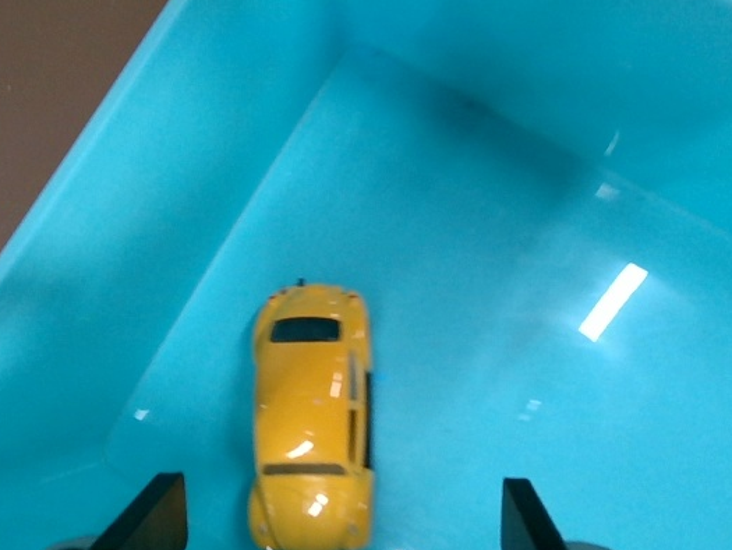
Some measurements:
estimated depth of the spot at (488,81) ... 0.227 m
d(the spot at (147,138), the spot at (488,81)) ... 0.140 m
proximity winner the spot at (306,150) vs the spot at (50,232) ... the spot at (50,232)
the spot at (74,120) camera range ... 0.252 m
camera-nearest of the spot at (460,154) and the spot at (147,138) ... the spot at (147,138)
